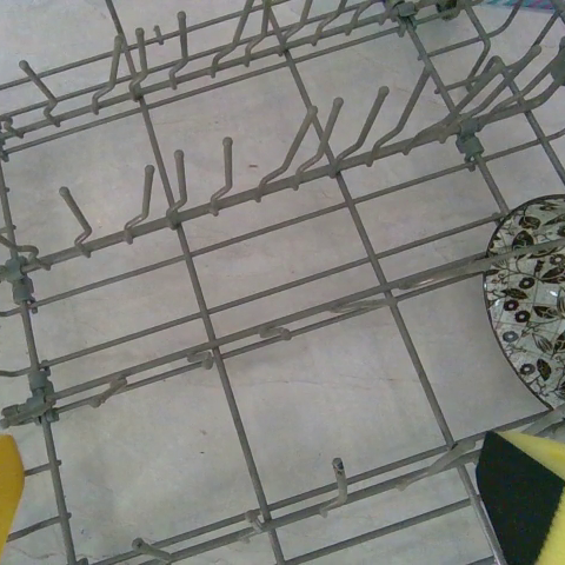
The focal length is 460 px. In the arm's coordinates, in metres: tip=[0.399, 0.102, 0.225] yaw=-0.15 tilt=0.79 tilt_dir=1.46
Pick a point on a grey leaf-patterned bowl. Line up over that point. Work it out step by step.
Grey leaf-patterned bowl: pixel (560, 296)
Where the gripper would land: (260, 447)
Gap right in the image ≈ 0.172 m
Gap up in the image ≈ 0.081 m
Image right, in the arm's axes = (cos(yaw), sin(yaw)) = (cos(-0.15), sin(-0.15)) = (0.989, -0.149)
Image up, in the arm's axes = (-sin(yaw), cos(yaw)) = (0.149, 0.989)
Move = gap right * image right + gap up * image up = 0.172 * (0.989, -0.149) + 0.081 * (0.149, 0.989) = (0.182, 0.054) m
Target = tip + move = (0.399, 0.102) + (0.182, 0.054) = (0.581, 0.156) m
Length of the move = sqrt(0.182^2 + 0.054^2) = 0.190 m
Lined up before the move (within 0.02 m)? 0.190 >= 0.02, so no
